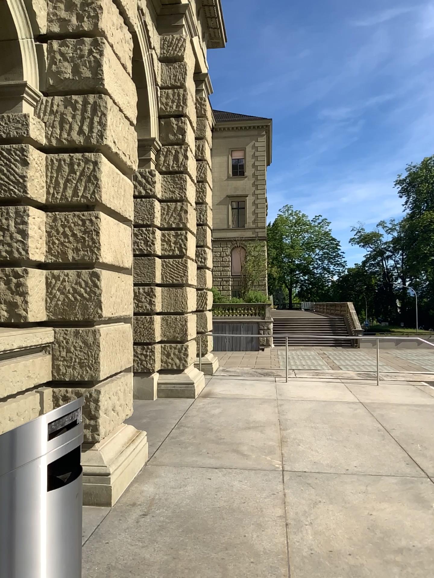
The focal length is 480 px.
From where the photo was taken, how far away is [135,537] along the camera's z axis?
3355mm

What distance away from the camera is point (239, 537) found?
3.34 m

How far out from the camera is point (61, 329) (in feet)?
13.5

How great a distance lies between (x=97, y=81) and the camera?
13.9 feet

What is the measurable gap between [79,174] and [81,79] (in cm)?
84

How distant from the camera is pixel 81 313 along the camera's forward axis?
4.17 m

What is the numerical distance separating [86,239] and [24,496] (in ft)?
9.13

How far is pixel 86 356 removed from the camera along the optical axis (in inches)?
161

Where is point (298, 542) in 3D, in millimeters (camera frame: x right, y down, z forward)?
(561, 1769, 3281)

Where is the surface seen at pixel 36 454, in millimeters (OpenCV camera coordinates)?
(-639, 609, 1710)

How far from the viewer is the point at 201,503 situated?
3.83 metres

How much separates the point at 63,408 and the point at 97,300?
6.83ft

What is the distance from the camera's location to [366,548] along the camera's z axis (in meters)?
3.19

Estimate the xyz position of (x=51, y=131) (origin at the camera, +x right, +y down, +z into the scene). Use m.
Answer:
(-1.43, -1.33, 4.20)

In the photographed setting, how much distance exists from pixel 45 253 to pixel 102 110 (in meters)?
1.34

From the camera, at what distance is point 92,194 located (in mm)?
4195
